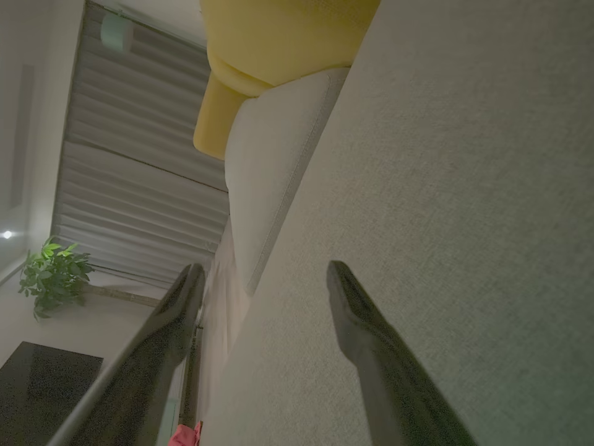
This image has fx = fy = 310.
The real-world distance between point (410, 134) and point (312, 323) is approximately seven inches.
By my estimate, point (138, 246) is one hundred forty-seven inches from the camera.
Measured from the camera, the closer of point (410, 134) and point (162, 161) is point (410, 134).
Point (312, 323) appears at a camera distance of ten inches.
